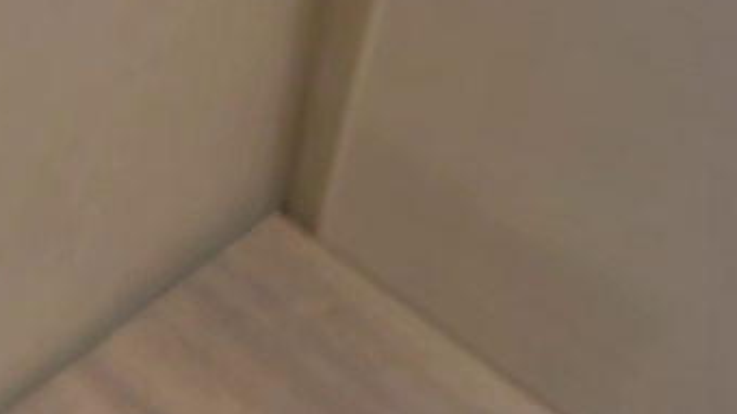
Q1. Are the camera and the surface at (527,399) separated by more than 100 cm? Answer yes or no.
A1. no

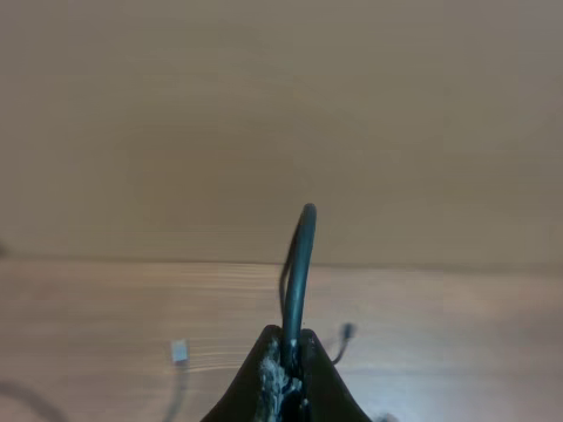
Q2. Are the camera and the surface at (66,329) separated by more than 80 cm? Answer yes or no.
A2. no

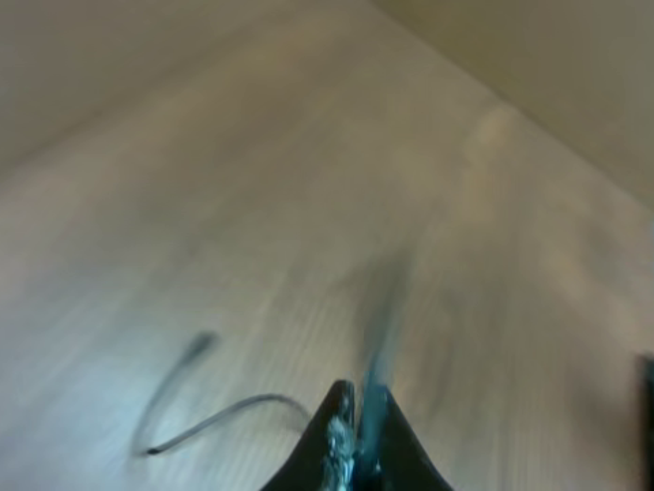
Q3. Are the camera and the surface at (273,169) separated by more than 30 cm? Answer yes or no.
A3. yes

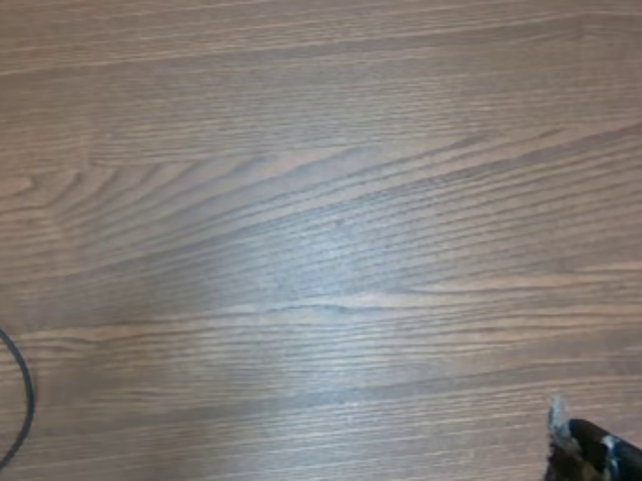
Q4. Are the camera and the surface at (42,4) separated by more than 20 cm? Answer yes or no.
A4. yes

